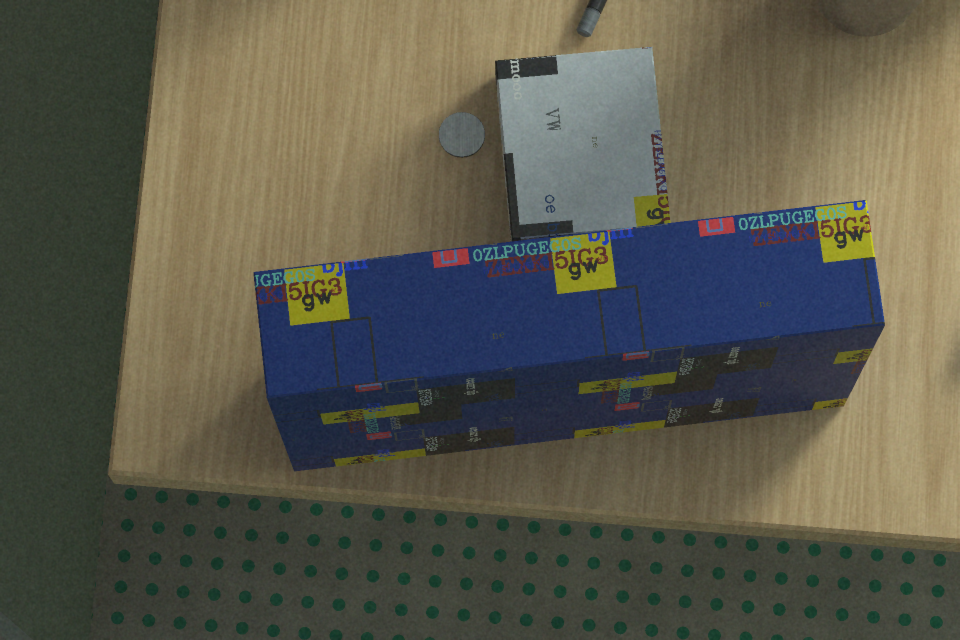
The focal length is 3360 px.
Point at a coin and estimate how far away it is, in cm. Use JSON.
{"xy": [461, 134], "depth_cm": 160.8}
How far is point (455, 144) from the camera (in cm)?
160.7
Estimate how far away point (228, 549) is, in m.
2.493
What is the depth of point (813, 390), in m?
1.530
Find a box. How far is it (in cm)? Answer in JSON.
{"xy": [581, 143], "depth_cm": 158.1}
